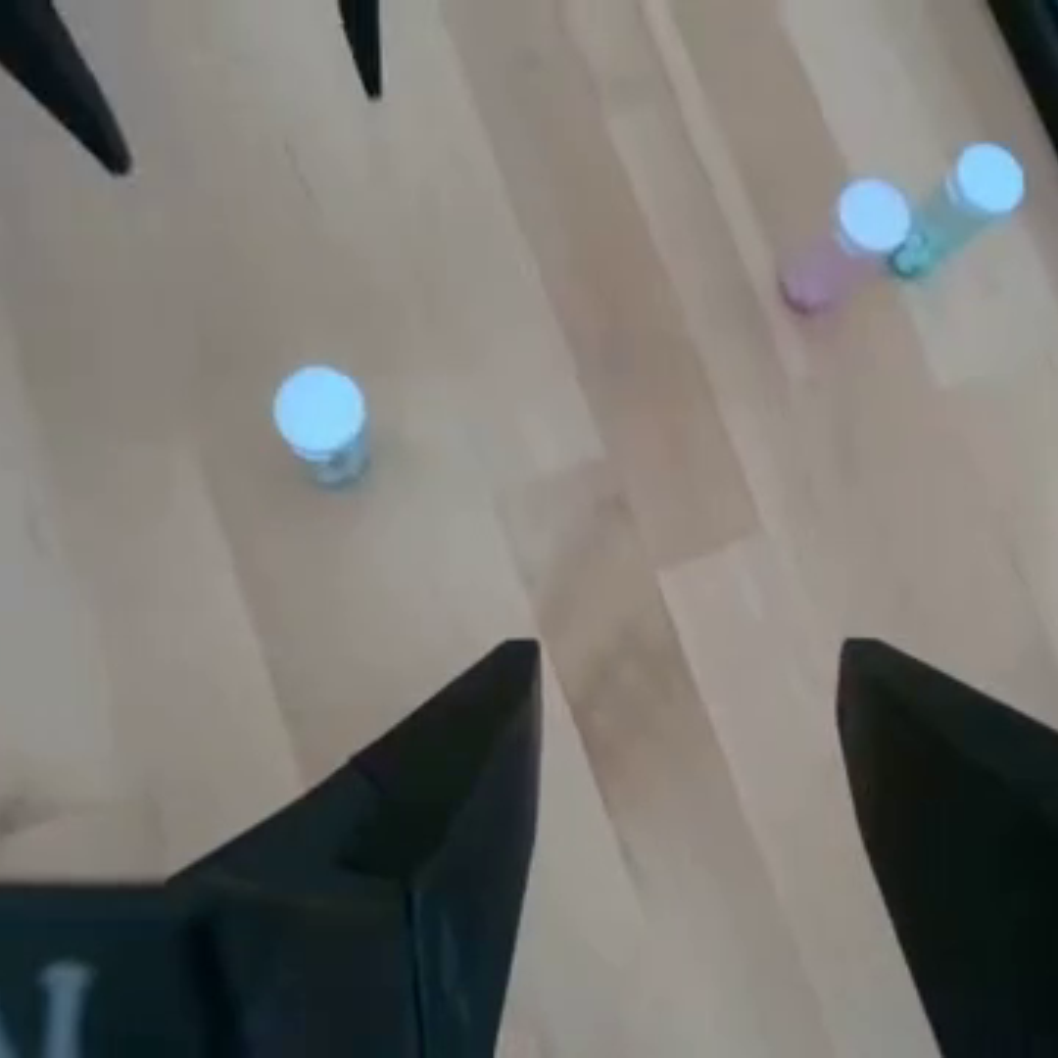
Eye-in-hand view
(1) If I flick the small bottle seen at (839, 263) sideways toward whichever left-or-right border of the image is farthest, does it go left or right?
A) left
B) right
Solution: A) left
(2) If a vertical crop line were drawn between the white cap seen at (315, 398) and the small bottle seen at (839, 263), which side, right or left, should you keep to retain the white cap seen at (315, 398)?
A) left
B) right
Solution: A) left
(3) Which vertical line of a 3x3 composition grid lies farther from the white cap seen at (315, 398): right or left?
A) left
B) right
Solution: B) right
